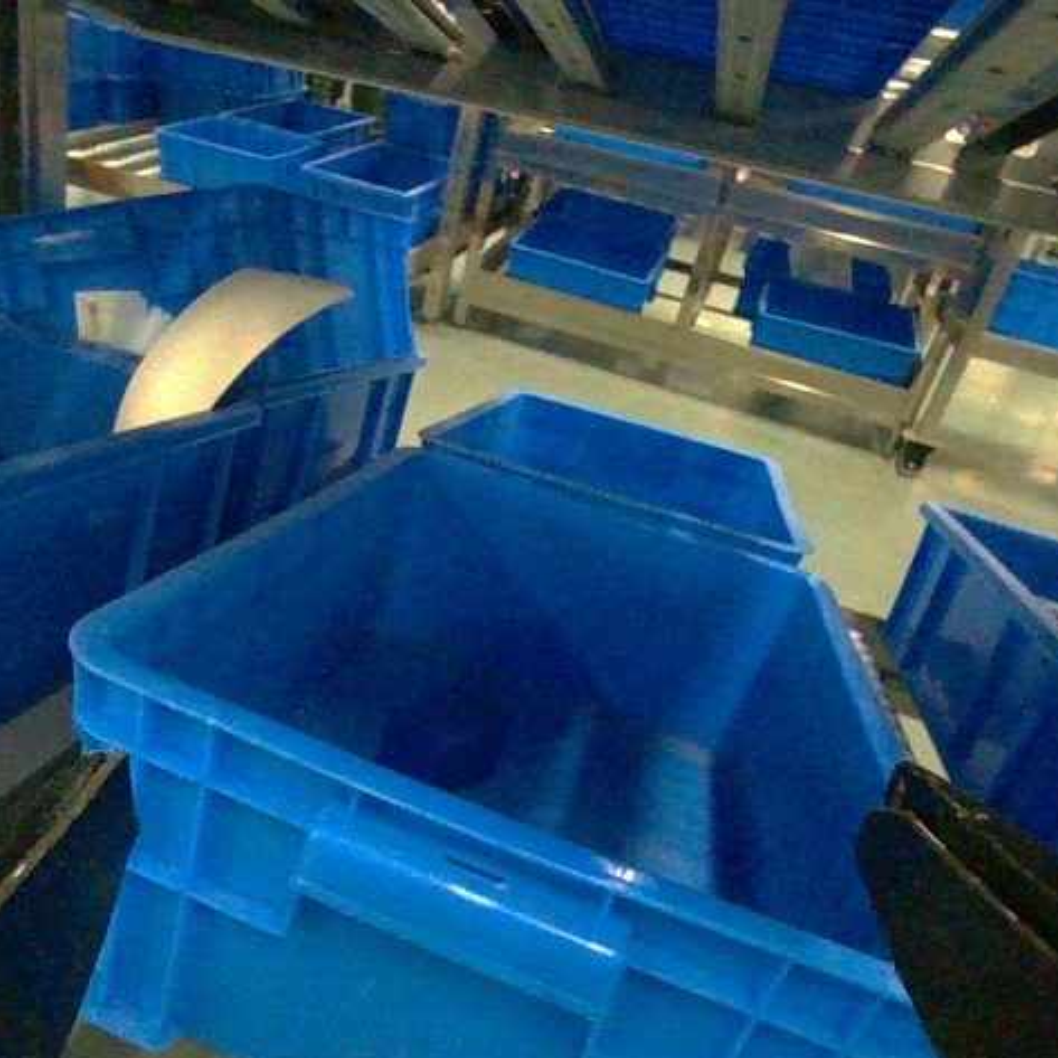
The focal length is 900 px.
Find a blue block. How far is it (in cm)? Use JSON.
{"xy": [1005, 631], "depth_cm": 71.2}
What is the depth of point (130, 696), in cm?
29.8
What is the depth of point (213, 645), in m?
0.418
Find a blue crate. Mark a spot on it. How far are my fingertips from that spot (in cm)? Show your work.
Where the fingertips would meet: pixel (508, 760), depth ≈ 10.0 cm
Blue crate: pixel (707, 490), depth ≈ 103.1 cm
Forward = object depth − fingertip depth = 103.1 − 10.0 = 93.1 cm
Right of the fingertips ≈ 31.0 cm
Down from the fingertips ≈ -9.9 cm
Straight-line distance = √(forward² + right² + down²) = √(93.1² + 31.0² + (-9.9)²) = 98.6 cm
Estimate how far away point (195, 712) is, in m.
0.285
